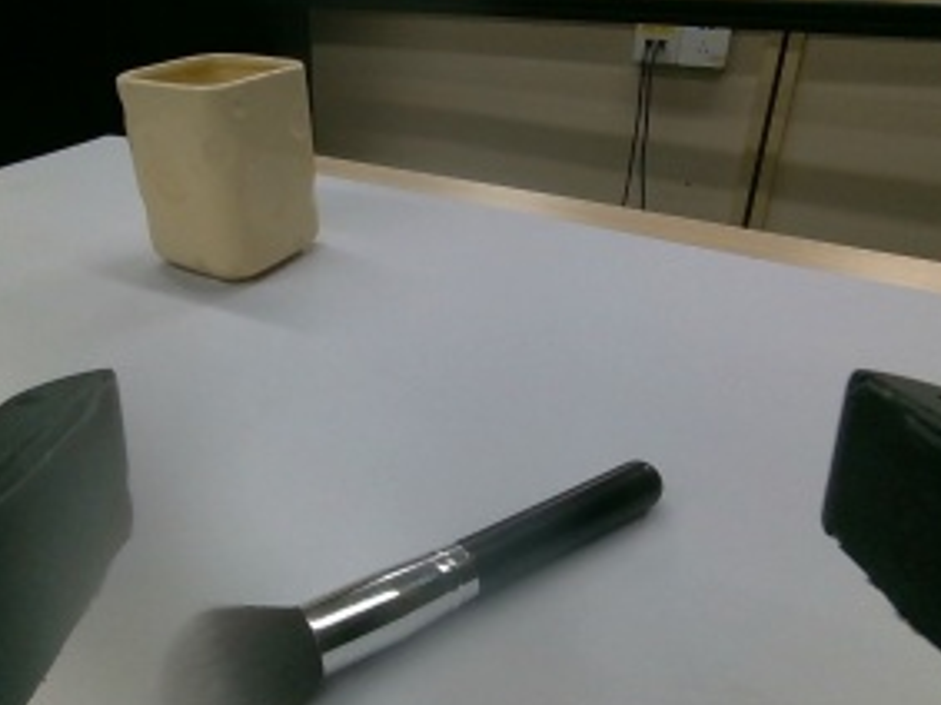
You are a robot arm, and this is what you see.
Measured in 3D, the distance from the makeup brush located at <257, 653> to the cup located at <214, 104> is 27 cm.
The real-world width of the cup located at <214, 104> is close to 10 cm.
